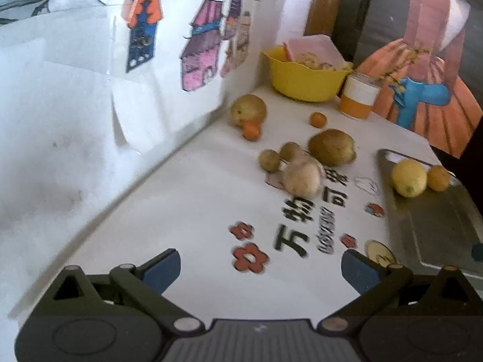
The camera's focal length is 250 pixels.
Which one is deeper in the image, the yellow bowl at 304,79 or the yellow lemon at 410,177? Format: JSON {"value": "yellow bowl"}
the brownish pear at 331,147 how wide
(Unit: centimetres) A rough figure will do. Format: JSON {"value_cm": 7}
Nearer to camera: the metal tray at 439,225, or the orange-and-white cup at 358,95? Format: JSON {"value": "metal tray"}
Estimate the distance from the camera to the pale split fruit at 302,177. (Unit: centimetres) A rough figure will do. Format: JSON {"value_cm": 26}
